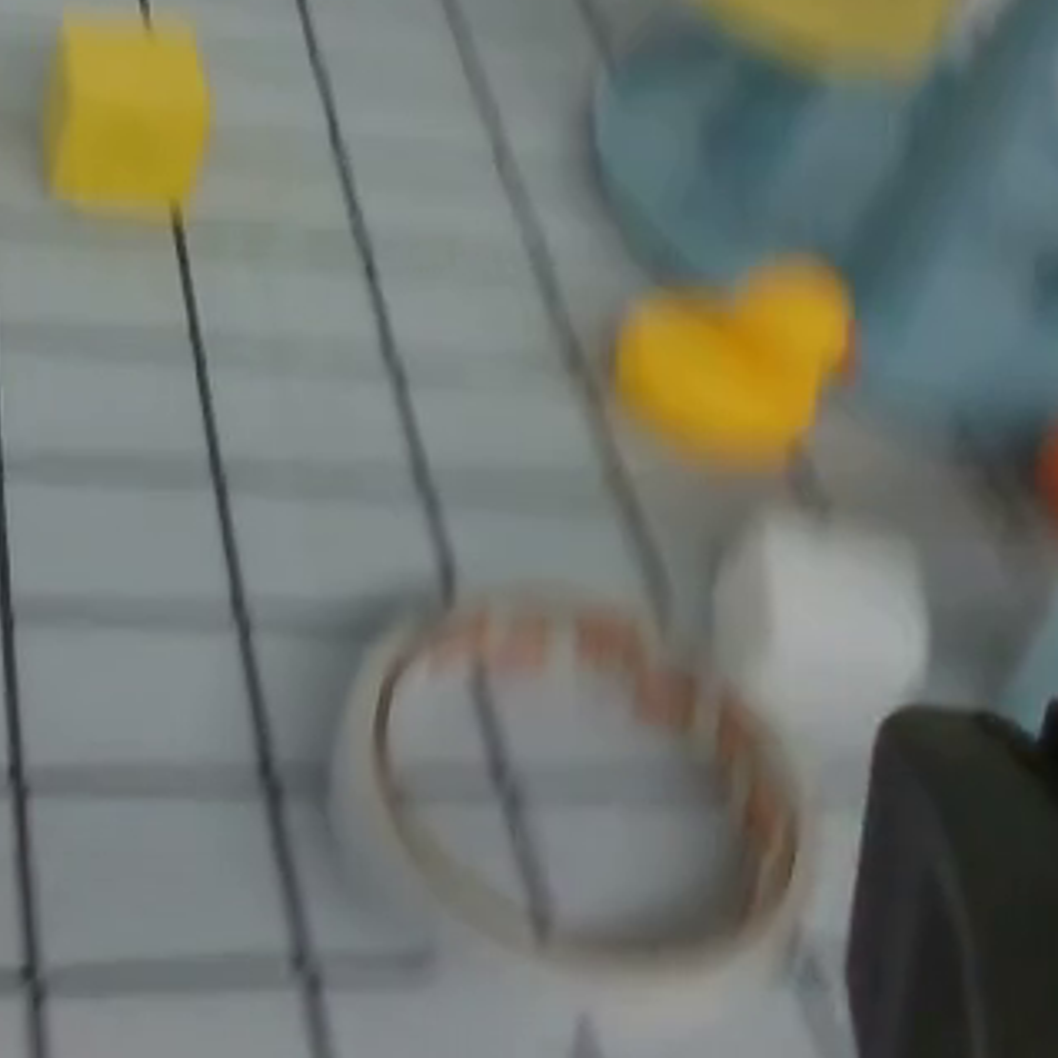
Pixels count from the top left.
(1) Suppose the tape roll gets carried past the yellow cube at pixel (128, 118) to its far side. Would it go right or left across the image?
Solution: left
(2) Which of the yellow cube at pixel (128, 118) or the tape roll leaves more empty space between itself and the bottom of the image?
Solution: the yellow cube
(3) If you reflected this image in a mirror held along its side edge, would the reflection show the yellow cube at pixel (128, 118) to the right or left of the tape roll?
Solution: right
(4) In standard image coordinates, where y grows downward, which of the tape roll or the yellow cube at pixel (128, 118) has the larger y value?
Solution: the tape roll
